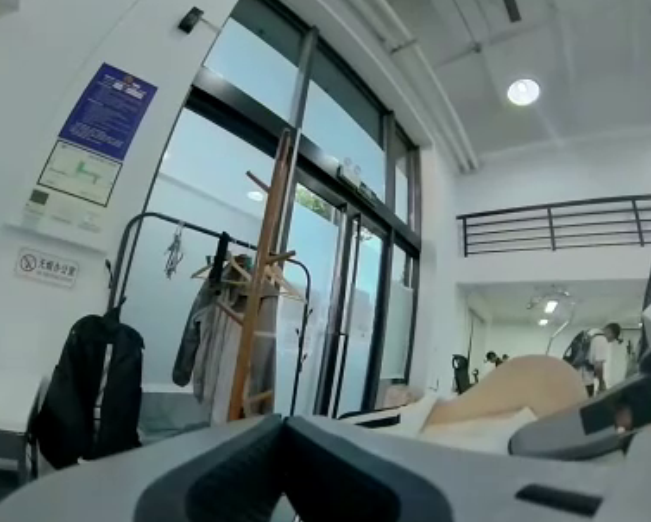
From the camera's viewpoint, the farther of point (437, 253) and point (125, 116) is point (437, 253).
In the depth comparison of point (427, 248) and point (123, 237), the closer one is point (123, 237).
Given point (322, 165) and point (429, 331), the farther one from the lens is point (429, 331).
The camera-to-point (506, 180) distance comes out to 15 feet.
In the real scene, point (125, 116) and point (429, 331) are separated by 13 feet, point to point.
